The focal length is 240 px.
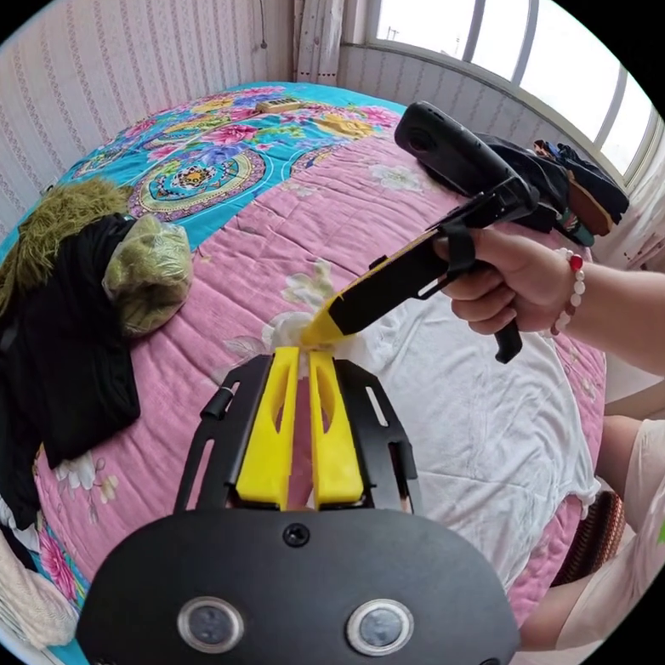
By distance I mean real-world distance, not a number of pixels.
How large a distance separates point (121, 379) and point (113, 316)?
0.078m

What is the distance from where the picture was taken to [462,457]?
0.235m

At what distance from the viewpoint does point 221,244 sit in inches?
13.03

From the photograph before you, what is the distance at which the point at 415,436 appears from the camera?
24.2cm

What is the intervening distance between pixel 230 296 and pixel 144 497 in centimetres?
26.9

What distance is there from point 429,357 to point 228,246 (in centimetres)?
32.6

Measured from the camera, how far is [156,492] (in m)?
0.173

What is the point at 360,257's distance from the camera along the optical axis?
344 millimetres

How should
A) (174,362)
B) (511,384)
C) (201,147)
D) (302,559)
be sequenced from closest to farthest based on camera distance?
(302,559) → (174,362) → (511,384) → (201,147)

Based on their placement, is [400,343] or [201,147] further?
[201,147]

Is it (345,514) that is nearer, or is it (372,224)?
(345,514)

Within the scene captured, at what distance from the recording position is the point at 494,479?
0.731 feet

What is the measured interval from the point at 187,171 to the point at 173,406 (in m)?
0.530

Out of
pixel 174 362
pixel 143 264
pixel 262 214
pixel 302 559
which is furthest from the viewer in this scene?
pixel 262 214

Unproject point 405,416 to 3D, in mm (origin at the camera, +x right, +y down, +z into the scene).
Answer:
(83, 92, 252)

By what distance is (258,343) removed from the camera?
0.267 m

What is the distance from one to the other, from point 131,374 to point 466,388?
0.423 m

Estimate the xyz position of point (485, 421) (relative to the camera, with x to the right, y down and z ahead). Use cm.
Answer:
(20.2, 11.0, 26.3)

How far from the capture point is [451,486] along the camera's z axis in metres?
0.217

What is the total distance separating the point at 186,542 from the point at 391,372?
26.1 cm

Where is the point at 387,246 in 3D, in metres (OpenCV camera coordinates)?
(0.088, -0.136, 0.363)

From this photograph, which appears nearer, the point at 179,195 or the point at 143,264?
the point at 143,264

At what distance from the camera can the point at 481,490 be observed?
216 millimetres
